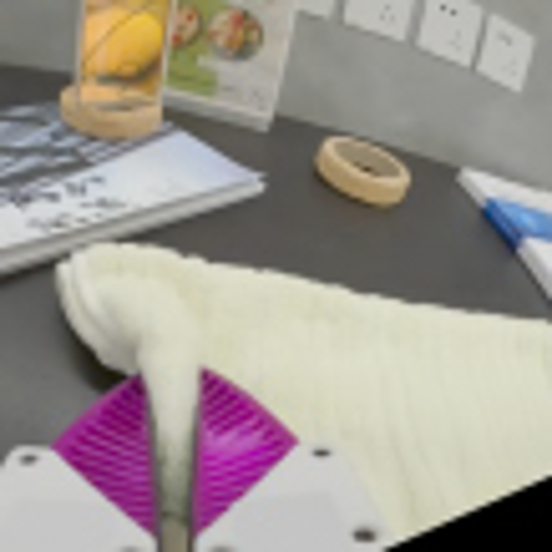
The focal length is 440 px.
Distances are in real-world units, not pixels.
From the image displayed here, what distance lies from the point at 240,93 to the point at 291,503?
486mm

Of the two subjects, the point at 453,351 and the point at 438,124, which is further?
the point at 438,124

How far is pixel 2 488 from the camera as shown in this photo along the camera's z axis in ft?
0.25

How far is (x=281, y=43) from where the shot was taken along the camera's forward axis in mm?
455

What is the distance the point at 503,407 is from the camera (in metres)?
0.23

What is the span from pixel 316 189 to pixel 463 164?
317 millimetres

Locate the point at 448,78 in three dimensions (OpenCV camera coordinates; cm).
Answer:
(25.2, -25.0, 53.2)

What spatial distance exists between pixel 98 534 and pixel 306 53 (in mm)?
558

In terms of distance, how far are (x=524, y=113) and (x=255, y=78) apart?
41.8 centimetres

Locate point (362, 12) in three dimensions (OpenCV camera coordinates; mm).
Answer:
(126, -316, 479)

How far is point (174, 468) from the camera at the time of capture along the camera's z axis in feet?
0.40

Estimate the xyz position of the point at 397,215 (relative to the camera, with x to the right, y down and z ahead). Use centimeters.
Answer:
(12.3, -5.6, 43.0)

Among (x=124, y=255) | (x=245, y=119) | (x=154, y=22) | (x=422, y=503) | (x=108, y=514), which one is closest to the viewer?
(x=108, y=514)

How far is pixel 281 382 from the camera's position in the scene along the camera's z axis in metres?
0.21

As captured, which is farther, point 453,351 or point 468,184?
point 468,184

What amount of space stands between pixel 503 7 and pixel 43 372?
2.164 ft

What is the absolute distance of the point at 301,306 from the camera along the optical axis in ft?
0.82

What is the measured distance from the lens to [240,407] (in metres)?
0.13

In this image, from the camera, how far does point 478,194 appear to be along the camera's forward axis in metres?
0.52

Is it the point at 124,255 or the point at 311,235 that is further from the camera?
the point at 311,235

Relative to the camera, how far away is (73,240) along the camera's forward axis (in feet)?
0.84

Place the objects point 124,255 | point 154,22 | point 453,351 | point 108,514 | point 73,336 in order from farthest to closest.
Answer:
1. point 154,22
2. point 453,351
3. point 124,255
4. point 73,336
5. point 108,514

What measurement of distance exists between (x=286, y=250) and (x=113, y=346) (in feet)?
0.56
